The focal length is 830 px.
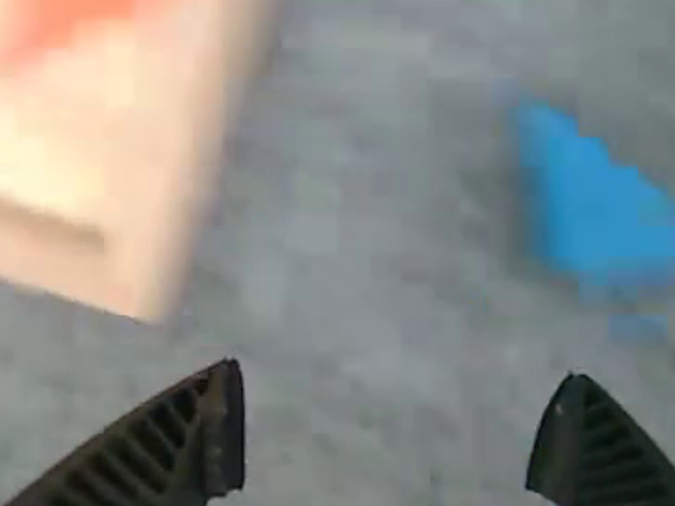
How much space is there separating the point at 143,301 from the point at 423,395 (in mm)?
63

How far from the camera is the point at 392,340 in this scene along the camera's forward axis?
0.17 m

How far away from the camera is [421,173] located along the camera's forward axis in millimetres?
162

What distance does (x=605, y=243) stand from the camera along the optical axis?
0.16 m

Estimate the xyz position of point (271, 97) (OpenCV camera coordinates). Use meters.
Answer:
(-0.012, -0.029, 0.154)

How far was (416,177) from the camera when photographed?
162 millimetres

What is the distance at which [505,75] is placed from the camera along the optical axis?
157 mm

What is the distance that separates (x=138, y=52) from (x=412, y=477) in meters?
0.11

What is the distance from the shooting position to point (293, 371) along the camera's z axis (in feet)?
0.57

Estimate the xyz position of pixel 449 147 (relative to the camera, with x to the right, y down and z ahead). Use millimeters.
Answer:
(21, -20, 161)

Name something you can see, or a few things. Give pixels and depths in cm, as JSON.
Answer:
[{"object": "light blue triangle", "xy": [598, 210], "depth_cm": 15.9}]

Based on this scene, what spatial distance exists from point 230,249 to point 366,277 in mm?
28

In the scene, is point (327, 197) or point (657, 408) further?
point (657, 408)

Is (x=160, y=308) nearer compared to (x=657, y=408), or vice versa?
(x=160, y=308)

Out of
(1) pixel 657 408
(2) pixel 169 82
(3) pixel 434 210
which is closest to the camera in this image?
(2) pixel 169 82

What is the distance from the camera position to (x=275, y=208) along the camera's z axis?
16.1cm

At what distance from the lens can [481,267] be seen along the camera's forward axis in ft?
0.56

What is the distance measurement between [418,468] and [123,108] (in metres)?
0.10
